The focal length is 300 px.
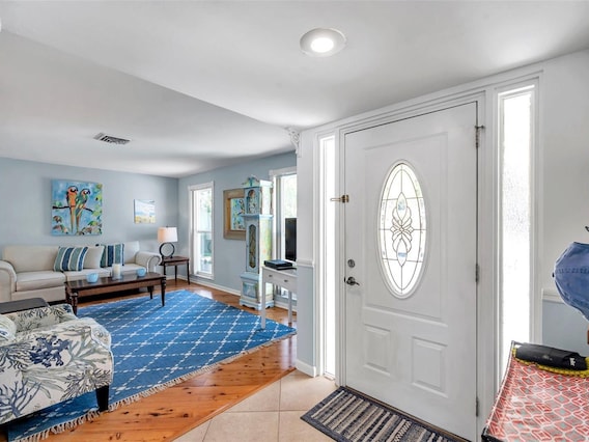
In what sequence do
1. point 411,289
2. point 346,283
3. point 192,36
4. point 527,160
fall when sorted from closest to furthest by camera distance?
point 192,36 < point 527,160 < point 411,289 < point 346,283

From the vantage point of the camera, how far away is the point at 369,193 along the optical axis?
2.19 m

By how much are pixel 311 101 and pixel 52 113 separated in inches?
100

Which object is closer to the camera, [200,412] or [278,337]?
[200,412]

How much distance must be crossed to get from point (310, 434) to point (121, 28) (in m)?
2.34

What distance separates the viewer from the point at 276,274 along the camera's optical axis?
137 inches

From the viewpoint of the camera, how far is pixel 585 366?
3.80 ft

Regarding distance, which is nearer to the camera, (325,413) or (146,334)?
(325,413)

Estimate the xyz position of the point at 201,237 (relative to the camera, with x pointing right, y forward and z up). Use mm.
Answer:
(-1963, 6486, -340)

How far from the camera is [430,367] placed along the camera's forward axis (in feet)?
6.23

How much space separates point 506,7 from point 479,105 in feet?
2.19

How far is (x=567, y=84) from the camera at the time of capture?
1.43m

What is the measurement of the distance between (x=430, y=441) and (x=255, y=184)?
11.5ft

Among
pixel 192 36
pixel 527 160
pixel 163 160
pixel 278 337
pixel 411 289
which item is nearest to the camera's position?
pixel 192 36

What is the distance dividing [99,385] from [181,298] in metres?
3.06

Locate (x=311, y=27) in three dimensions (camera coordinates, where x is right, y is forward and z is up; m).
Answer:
(0.07, 1.25, 0.80)

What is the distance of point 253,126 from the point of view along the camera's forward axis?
3272 millimetres

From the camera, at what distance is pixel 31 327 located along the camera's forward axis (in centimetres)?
251

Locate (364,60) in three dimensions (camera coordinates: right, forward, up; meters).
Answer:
(0.35, 1.51, 0.80)

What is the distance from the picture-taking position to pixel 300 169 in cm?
268

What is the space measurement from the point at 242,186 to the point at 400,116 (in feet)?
10.4

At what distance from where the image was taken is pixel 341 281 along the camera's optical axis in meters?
2.40
